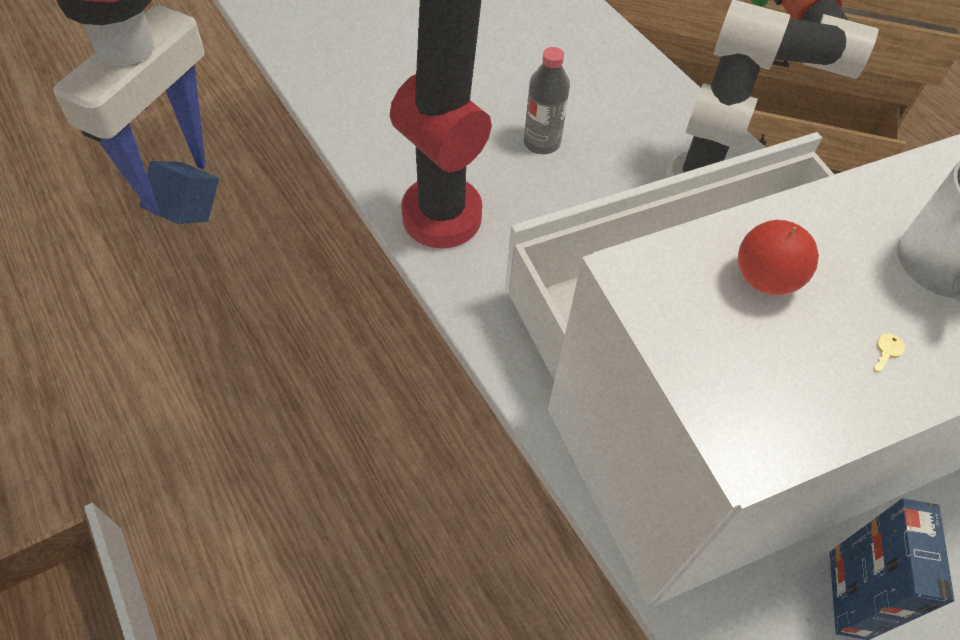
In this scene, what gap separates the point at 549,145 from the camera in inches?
48.32

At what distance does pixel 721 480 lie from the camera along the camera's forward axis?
0.618 m

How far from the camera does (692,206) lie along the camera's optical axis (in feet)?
3.488

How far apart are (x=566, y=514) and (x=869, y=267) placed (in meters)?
0.436

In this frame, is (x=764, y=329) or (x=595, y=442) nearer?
(x=764, y=329)

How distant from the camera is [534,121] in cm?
119.3

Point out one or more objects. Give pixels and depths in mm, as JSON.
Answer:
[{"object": "bottle", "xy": [547, 104], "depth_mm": 1157}, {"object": "box", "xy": [891, 571], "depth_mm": 762}]

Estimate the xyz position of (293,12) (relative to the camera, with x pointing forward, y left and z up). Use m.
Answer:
(1.415, 0.335, 0.552)

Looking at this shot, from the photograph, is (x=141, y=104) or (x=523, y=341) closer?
(x=141, y=104)

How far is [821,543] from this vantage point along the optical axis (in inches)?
36.07

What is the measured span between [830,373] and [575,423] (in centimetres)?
31.2

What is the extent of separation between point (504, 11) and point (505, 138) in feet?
1.061

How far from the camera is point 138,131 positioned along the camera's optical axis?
7.479 ft

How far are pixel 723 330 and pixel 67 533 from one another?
962 mm

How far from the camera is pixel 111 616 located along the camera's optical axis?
1.146 m

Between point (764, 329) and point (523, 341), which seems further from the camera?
point (523, 341)

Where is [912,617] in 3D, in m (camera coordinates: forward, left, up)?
(0.770, -0.422, -0.290)

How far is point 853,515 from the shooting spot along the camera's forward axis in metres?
0.926
